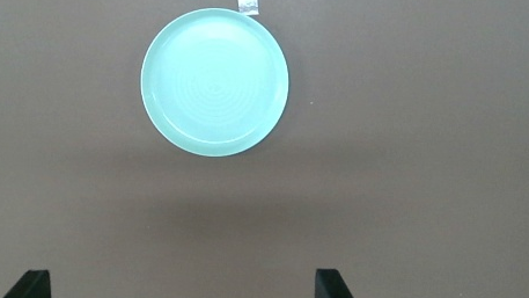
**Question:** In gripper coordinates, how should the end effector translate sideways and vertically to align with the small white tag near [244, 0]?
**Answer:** 51 mm right, then 164 mm up.

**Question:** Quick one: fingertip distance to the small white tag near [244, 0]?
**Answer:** 449 mm.

